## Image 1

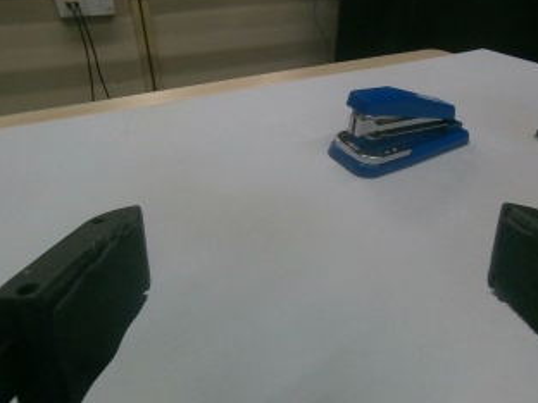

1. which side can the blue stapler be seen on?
Right.
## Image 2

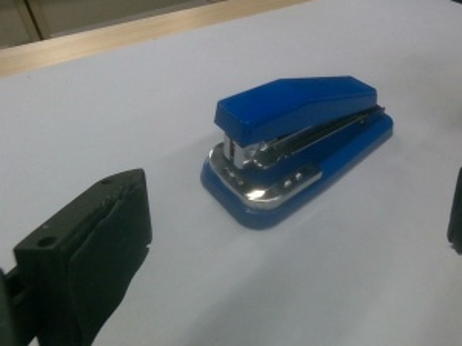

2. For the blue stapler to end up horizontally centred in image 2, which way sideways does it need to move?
Left.
